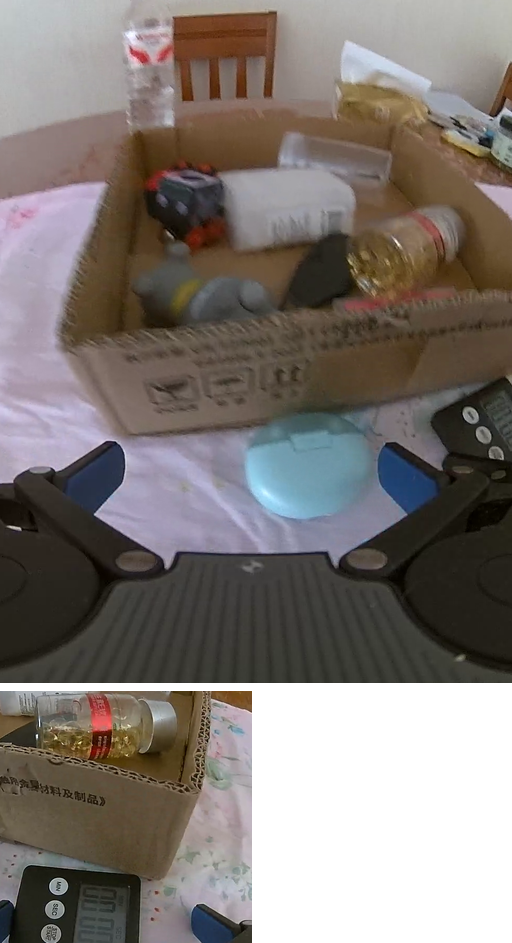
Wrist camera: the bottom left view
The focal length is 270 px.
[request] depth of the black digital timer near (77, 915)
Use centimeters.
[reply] Around 13.7 cm.
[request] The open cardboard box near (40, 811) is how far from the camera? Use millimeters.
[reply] Around 129 mm.
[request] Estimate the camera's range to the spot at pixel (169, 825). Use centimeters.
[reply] Around 11.4 cm.
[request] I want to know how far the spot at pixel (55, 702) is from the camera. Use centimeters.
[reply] Around 15.1 cm.
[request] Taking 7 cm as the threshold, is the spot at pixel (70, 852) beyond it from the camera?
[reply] Yes.
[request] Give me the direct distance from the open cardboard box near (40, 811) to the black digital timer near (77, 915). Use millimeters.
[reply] Around 58 mm.
